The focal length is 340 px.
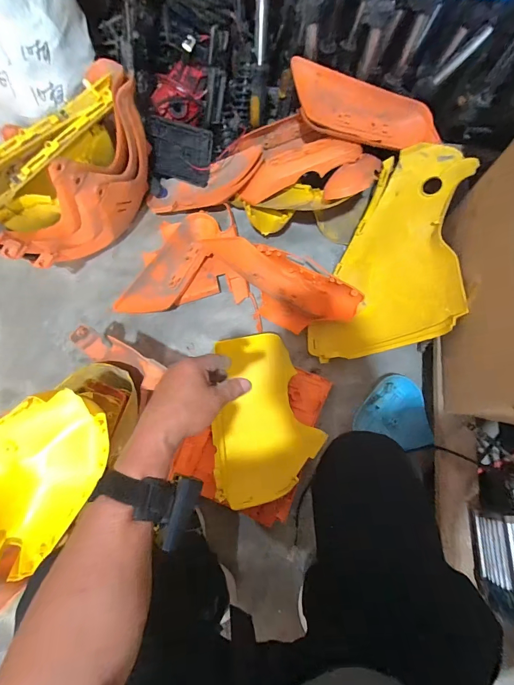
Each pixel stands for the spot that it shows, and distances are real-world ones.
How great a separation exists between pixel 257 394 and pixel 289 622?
44.4 cm

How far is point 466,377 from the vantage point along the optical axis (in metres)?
0.627

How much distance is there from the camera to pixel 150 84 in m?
0.894

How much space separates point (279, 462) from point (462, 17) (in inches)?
38.64

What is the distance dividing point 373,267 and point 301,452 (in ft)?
1.484

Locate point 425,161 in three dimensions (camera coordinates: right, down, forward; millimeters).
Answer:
(367, -395, 735)

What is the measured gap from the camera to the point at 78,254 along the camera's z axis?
81.7 cm

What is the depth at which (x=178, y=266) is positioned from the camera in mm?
870

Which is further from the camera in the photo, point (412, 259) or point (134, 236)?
point (134, 236)

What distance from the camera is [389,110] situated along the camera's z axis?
749 millimetres

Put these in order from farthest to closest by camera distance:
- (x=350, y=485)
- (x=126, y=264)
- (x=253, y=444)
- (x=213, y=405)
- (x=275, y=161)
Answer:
(x=126, y=264) > (x=275, y=161) > (x=253, y=444) > (x=350, y=485) > (x=213, y=405)

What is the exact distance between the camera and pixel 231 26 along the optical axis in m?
0.790

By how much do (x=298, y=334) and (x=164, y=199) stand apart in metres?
0.530

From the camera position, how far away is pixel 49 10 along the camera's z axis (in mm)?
659

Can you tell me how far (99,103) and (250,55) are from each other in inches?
16.64

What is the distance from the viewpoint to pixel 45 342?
830mm

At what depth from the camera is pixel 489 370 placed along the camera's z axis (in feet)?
1.876

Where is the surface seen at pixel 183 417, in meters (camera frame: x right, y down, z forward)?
(-0.075, 0.077, 0.345)

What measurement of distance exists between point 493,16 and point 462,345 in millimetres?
606

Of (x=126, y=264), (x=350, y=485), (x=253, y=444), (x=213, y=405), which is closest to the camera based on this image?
(x=213, y=405)

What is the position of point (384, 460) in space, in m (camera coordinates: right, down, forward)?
(0.192, 0.177, 0.505)

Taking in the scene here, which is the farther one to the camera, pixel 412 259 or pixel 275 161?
pixel 275 161

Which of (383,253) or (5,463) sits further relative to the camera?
(383,253)
